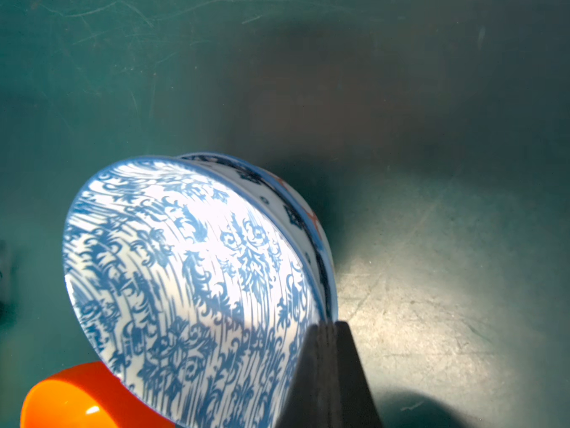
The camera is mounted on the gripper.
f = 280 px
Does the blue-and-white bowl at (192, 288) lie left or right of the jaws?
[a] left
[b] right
[a] left
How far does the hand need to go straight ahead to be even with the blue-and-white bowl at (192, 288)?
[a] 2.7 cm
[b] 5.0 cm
[b] 5.0 cm
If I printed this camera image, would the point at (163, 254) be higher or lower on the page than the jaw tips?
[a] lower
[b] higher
[b] higher
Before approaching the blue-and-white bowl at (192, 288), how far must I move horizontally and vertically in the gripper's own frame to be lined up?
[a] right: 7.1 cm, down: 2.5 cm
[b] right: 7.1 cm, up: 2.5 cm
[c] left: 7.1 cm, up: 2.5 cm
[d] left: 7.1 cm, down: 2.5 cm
[d] left: 7.1 cm, down: 2.5 cm
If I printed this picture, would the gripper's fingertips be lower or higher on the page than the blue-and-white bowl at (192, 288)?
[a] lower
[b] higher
[a] lower
